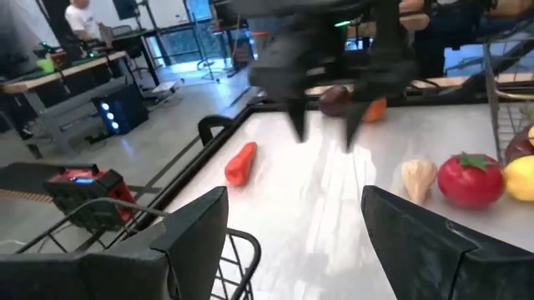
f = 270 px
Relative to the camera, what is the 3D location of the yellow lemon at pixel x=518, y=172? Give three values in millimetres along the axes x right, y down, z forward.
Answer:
301, 24, 324
